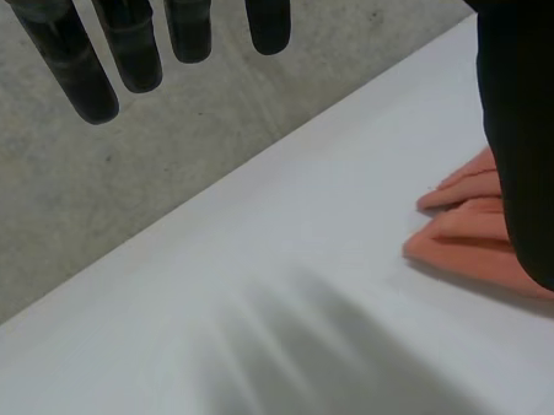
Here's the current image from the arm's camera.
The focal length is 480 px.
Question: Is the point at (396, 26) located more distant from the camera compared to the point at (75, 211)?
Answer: Yes

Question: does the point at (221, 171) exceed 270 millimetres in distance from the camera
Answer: Yes

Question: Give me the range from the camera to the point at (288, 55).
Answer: 666 millimetres

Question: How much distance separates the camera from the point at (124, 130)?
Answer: 614 millimetres

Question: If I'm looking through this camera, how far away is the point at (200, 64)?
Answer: 630 millimetres

